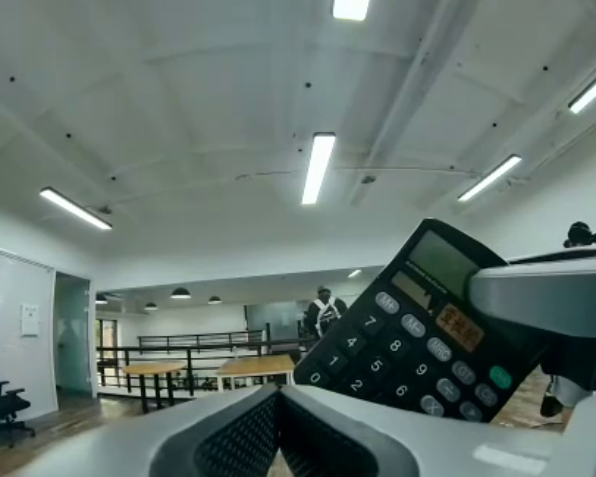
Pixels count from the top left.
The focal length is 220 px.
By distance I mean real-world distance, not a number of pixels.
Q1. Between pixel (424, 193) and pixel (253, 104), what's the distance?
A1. Straight line: 11.4 ft.

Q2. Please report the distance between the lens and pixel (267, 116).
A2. It's roughly 8.4 ft from the lens.

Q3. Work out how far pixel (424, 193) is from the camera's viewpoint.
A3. It's about 13.5 ft away.

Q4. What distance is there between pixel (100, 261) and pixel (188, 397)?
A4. Roughly 10.5 ft in a straight line.

